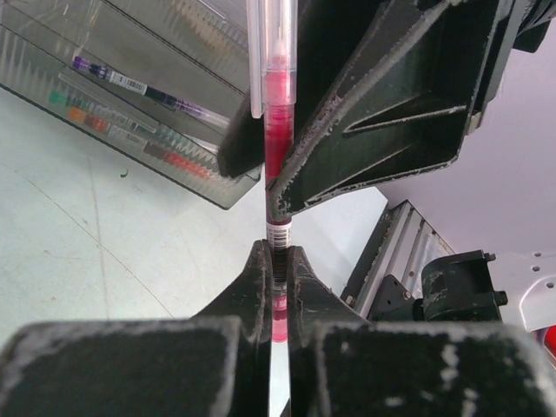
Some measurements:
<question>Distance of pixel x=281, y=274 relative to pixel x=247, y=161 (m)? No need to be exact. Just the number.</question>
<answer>0.05</answer>
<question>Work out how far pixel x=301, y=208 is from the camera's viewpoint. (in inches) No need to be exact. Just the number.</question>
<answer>5</answer>
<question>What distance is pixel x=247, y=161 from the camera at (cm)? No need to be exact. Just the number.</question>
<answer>15</answer>
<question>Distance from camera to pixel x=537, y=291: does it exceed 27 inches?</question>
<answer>No</answer>
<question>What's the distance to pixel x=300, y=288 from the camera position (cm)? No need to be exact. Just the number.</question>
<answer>10</answer>
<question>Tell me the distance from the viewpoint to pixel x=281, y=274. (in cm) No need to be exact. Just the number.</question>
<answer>11</answer>
